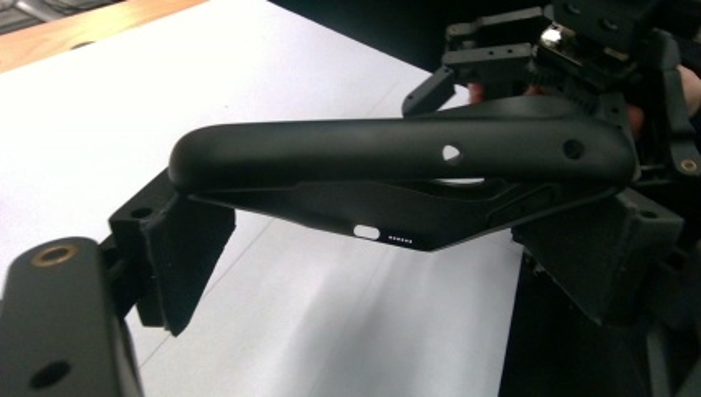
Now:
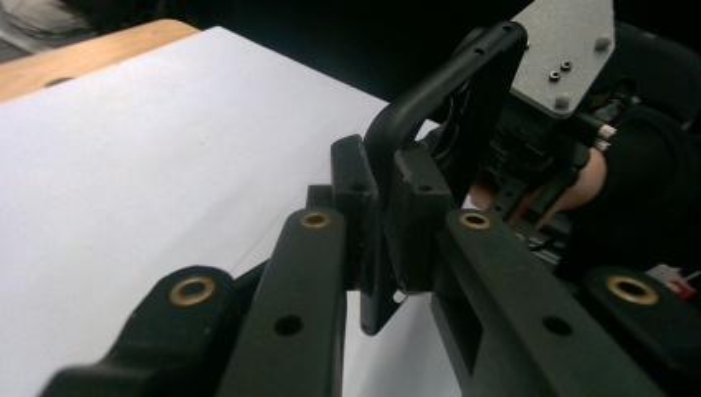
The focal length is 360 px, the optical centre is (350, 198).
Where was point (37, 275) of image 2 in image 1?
[64, 232]
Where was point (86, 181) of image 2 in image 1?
[111, 142]
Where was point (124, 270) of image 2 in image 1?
hidden
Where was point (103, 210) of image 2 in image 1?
[127, 171]
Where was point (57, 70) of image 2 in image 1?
[83, 33]
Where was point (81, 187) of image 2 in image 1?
[106, 148]
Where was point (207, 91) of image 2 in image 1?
[231, 55]
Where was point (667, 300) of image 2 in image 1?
on the gripper
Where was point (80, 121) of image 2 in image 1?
[104, 83]
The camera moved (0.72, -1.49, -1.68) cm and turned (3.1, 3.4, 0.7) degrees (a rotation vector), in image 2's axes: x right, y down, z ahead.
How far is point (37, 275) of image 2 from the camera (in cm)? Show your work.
Same point in image 1: (64, 232)
Lens distortion: small
Without the rotation = (64, 232) rotated by (-3.1, -3.4, -0.7) degrees = (26, 258)
Parallax in y = 258 - 275 = -17 px
Pixels from centre = 258 - 198 = 60 px
Depth = (focal length · move down - pixels from centre · move ahead) / parallax = (360 · (-1.49) - 60 · (-1.68)) / (-17) = (-536.4 - (-100.8)) / (-17) = -435.6 / (-17) = 25.6 cm
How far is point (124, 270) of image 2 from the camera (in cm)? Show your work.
Same point in image 1: hidden, so can't triangulate
Depth by eye ≈ 27.0 cm
